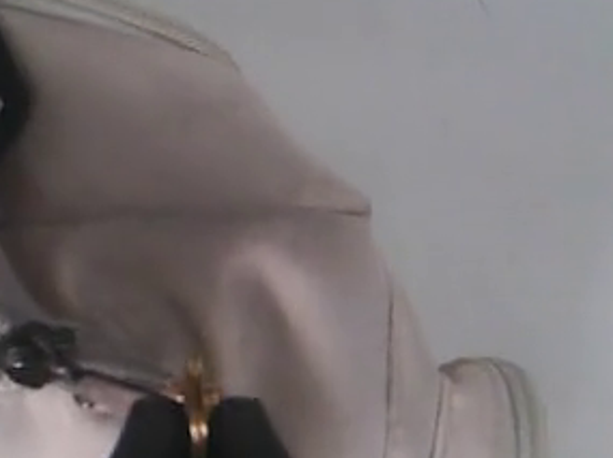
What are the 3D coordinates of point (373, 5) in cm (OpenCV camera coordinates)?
(2.5, -8.5, 40.7)

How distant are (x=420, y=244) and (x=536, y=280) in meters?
0.040

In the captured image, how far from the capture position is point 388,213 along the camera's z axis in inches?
15.18

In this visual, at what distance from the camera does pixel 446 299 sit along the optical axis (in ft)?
1.234

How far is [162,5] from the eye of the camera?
0.413m

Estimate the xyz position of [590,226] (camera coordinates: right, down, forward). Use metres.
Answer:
(0.096, -0.001, 0.380)

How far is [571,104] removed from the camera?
392 millimetres

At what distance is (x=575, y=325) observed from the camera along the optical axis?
371 mm

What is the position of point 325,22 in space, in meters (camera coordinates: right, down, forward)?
(0.007, -0.079, 0.407)

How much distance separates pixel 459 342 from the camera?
0.371m

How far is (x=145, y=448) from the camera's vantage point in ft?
0.331

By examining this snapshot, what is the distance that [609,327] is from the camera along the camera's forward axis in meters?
0.370

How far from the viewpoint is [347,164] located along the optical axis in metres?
0.391

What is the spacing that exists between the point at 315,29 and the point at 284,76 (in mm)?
22
